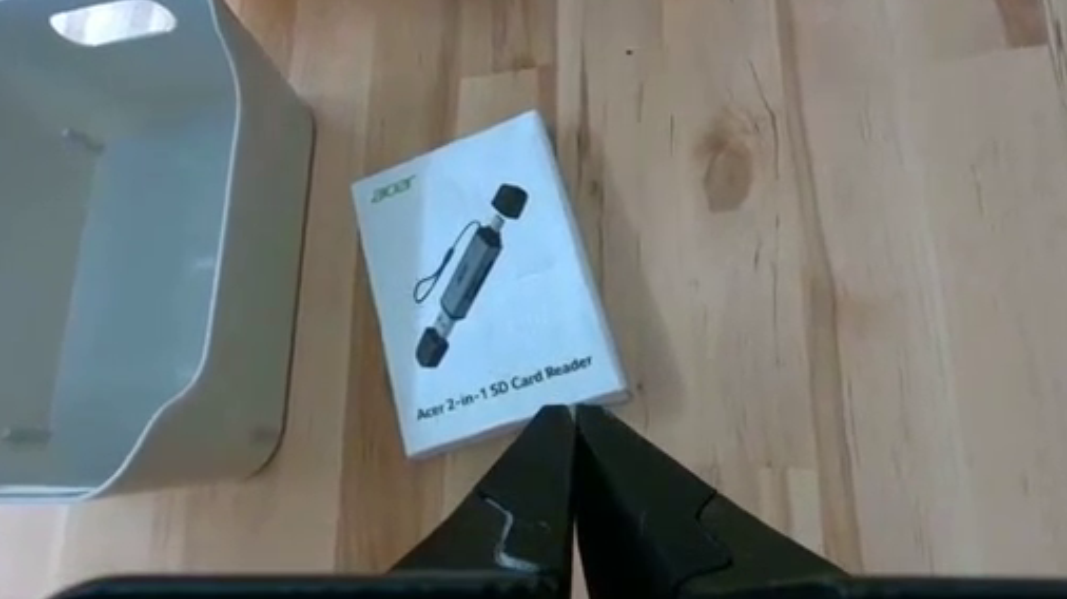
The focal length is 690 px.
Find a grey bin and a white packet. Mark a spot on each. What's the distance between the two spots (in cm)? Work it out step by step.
Grey bin: pixel (55, 254), depth ≈ 32.6 cm
White packet: pixel (486, 285), depth ≈ 25.8 cm
Offset in the image plane ≈ 21.2 cm
Depth offset = 32.6 − 25.8 = 6.8 cm
Straight-line distance = √(offset in the image plane² + depth offset²) = √(21.2² + 6.8²) = 22.3 cm
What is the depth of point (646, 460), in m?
0.084
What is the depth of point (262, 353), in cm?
26.7
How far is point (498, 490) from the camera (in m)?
0.075
